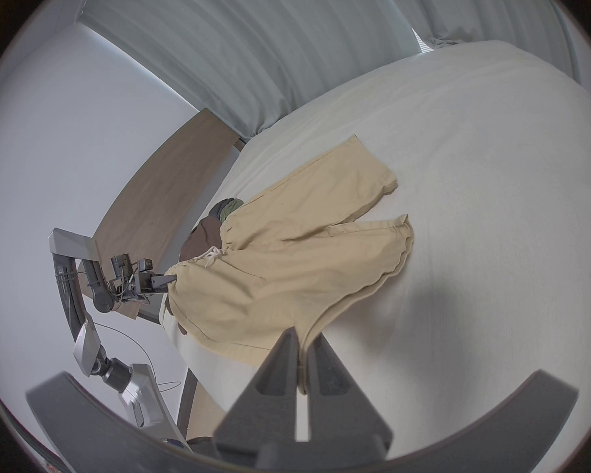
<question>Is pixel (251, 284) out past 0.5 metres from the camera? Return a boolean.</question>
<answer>False</answer>
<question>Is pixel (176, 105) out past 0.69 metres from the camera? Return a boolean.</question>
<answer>True</answer>
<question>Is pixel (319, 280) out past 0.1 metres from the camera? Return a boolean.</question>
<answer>True</answer>
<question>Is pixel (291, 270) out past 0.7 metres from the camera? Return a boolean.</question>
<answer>False</answer>
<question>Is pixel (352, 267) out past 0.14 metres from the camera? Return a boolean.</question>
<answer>True</answer>
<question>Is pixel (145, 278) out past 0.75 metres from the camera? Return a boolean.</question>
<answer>False</answer>
